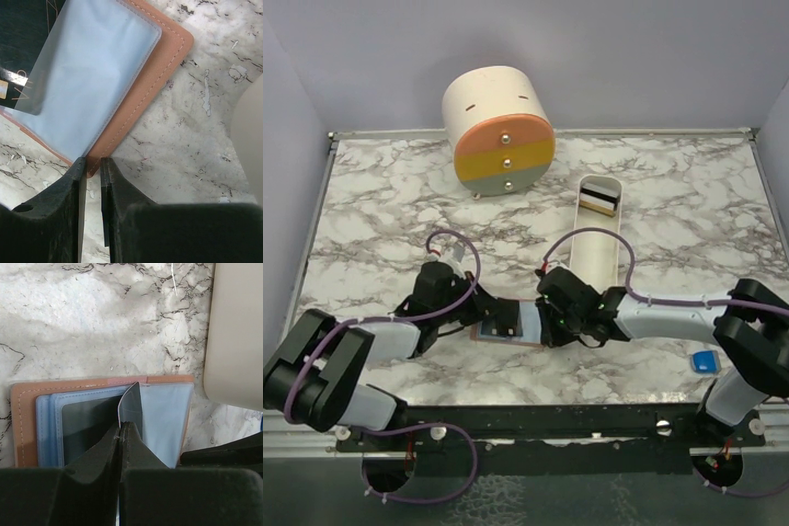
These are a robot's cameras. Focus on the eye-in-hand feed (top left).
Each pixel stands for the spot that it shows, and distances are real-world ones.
(1) How far is the point at 255,148 from the point at 21,165?
Solution: 14.8 cm
(2) Which is the closer of the two, the point at 21,165 or the point at 168,99?
Solution: The point at 168,99
(3) Is the distance from the camera to the point at 179,206 smaller than the distance from the camera to the point at 149,168?
Solution: Yep
(4) Give the depth of the point at 139,241 relative to the camera.
Solution: 3.1 cm
(5) the depth at the point at 255,148?
Solution: 8.2 cm
